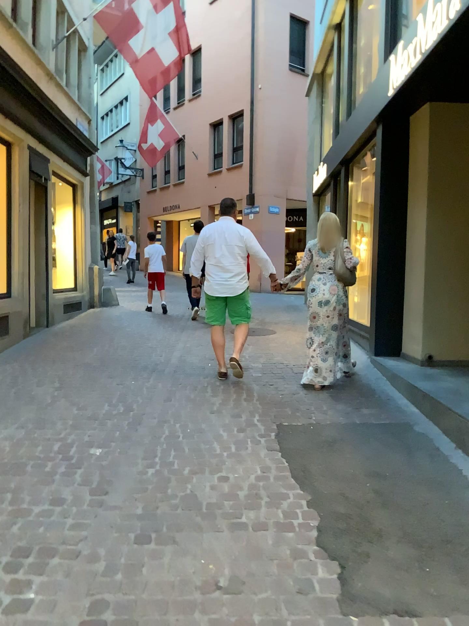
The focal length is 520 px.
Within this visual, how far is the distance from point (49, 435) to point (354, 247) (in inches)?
123

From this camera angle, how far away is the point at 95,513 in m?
2.56

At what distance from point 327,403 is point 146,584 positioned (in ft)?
8.53

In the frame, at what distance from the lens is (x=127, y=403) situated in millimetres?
4305

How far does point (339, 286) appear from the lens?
4.85 meters

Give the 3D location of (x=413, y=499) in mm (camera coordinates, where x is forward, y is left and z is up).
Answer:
(2727, -942, -1012)

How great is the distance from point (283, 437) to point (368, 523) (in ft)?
3.79

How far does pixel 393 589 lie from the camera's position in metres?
2.01

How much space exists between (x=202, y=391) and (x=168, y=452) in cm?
140

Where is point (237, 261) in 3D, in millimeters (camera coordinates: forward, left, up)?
(4984, -33, 427)

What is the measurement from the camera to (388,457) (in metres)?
3.26

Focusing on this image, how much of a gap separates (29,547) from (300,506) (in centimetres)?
129

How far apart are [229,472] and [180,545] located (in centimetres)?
76

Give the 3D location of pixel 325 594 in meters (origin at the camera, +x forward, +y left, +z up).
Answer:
(1.98, -0.35, -1.10)

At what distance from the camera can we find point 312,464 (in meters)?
3.15

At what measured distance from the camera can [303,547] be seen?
7.50 feet

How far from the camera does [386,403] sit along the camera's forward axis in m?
4.39

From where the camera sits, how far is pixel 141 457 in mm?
3229
